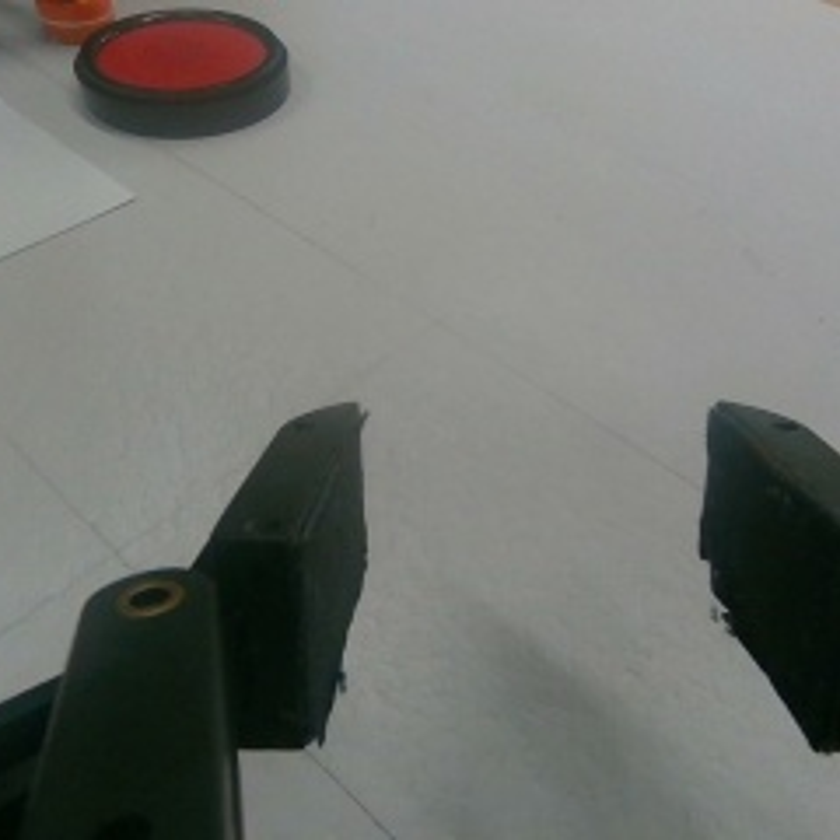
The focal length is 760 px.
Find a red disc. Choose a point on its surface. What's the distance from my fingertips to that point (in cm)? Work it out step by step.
Where the fingertips would meet: at (527, 477), depth ≈ 11.2 cm
Red disc: at (173, 57), depth ≈ 25.3 cm
Ahead = object depth − fingertip depth = 25.3 − 11.2 = 14.1 cm
Right of the fingertips ≈ -10.7 cm
Down from the fingertips ≈ -13.0 cm
Straight-line distance = √(ahead² + right² + down²) = √(14.1² + (-10.7)² + (-13.0)²) = 22.0 cm
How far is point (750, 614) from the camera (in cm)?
8.9
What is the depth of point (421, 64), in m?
0.286
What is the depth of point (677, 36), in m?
0.318
